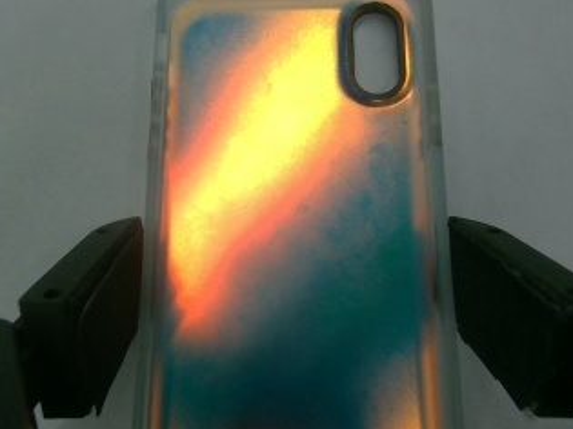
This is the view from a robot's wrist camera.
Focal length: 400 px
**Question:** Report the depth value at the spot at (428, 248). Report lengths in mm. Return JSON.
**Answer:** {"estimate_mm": 90}

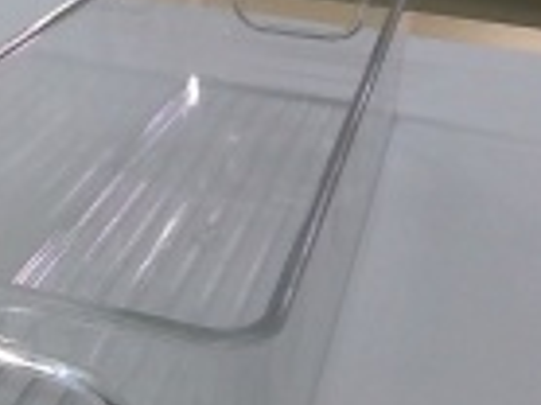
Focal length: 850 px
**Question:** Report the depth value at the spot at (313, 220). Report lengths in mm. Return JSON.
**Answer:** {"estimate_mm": 157}

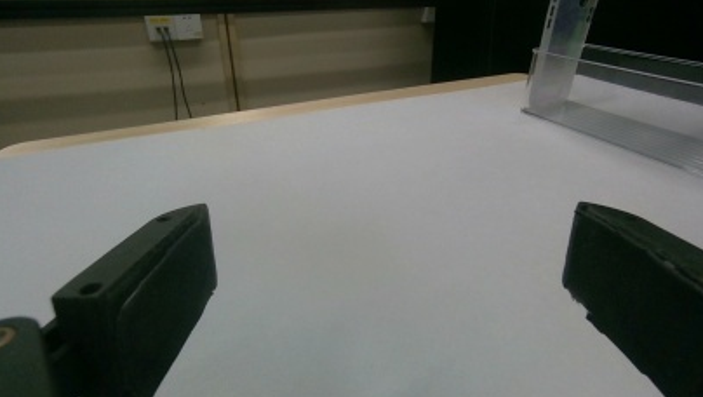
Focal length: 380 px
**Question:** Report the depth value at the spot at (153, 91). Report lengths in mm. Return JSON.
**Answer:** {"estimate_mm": 1315}

